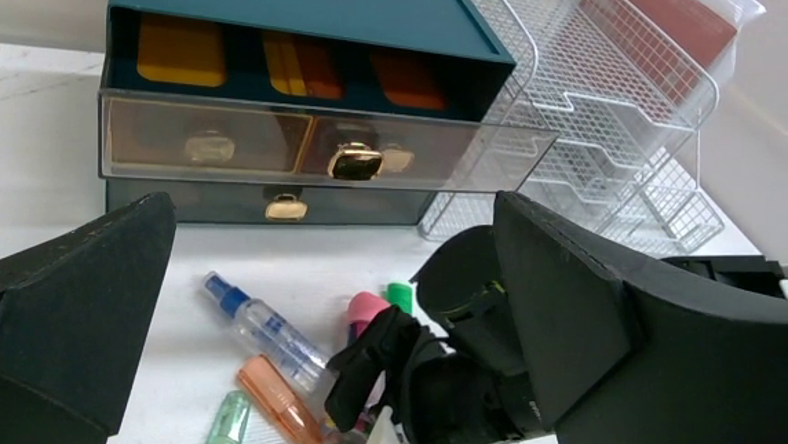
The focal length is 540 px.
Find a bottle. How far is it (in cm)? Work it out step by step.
Position in the image: (266, 333)
Edge pixels: (253, 352), (282, 319)
Size in pixels = √((282 - 253)² + (352 - 319)²) = 44 px
Actual size ≈ 3.7 cm
Distance = focal length · actual size / size in pixels = 540 · 3.7 / 44 = 45.4 cm
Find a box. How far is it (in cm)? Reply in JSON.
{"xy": [287, 53], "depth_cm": 50.6}
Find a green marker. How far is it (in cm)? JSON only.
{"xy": [229, 426], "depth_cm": 39.1}
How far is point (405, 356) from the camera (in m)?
0.35
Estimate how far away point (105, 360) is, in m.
0.11
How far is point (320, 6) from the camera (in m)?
0.44
